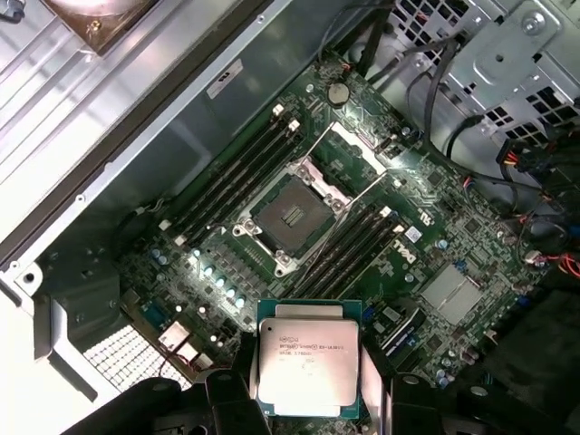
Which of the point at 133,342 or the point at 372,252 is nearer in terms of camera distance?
the point at 133,342

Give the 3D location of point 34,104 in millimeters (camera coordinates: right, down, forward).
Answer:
(-260, -123, 364)

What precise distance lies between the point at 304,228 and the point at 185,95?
0.586 ft

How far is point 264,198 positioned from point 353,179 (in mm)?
87

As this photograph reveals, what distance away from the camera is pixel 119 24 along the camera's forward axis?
36.1 centimetres

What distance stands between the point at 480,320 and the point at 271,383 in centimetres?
27.5

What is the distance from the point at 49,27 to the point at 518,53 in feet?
1.419

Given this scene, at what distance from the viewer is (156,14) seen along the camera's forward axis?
14.57 inches

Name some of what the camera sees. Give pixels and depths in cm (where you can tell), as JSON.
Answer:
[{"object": "thin wire locking levers", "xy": [369, 188]}, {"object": "cpu cover", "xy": [359, 145], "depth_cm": 29.1}, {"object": "green motherboard", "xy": [453, 245], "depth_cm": 34.5}]

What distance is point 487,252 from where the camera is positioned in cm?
34.4

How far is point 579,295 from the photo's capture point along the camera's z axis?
29.8 cm

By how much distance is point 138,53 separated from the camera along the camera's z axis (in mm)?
367

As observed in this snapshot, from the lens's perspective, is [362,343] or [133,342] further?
[133,342]

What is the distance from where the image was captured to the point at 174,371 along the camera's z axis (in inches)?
11.71

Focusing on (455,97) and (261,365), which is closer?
(261,365)

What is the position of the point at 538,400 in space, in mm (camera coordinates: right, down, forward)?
(180, 126, 255)

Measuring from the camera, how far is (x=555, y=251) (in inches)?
13.16

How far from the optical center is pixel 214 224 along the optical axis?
1.111 ft
